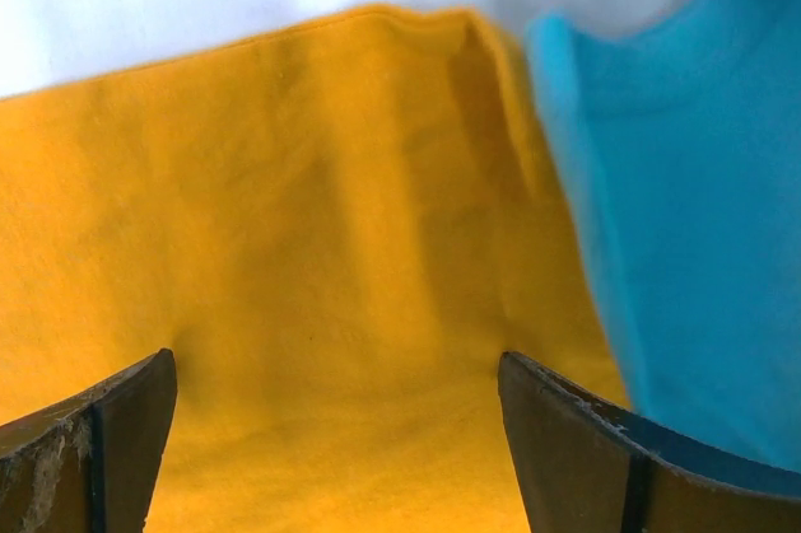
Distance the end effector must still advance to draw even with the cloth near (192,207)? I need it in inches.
1.1
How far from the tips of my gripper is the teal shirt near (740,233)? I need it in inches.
4.4
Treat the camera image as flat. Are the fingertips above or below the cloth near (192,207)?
below
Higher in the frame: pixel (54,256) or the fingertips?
pixel (54,256)
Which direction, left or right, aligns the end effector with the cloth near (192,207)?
left
